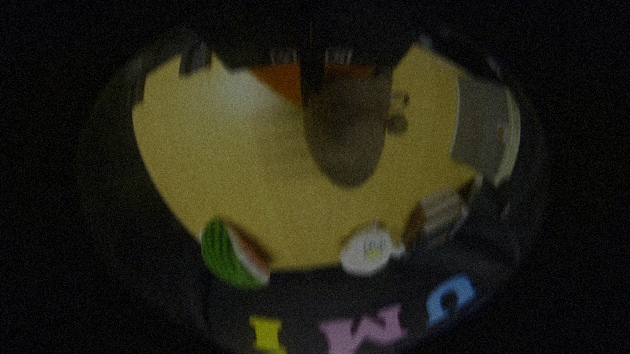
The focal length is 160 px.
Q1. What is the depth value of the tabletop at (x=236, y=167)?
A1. 26.7 cm

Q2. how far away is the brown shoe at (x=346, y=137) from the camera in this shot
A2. 13.2 cm

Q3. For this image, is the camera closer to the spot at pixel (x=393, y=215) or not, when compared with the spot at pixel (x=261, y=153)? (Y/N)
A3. N

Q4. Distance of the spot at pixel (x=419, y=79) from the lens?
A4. 21.3 cm

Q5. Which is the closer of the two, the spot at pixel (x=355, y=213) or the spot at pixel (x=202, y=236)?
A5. the spot at pixel (x=202, y=236)

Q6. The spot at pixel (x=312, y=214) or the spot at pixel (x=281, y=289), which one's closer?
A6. the spot at pixel (x=312, y=214)

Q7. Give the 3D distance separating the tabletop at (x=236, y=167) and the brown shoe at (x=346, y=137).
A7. 21.4 cm

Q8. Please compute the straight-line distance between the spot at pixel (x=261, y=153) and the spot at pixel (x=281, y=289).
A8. 69.9 cm

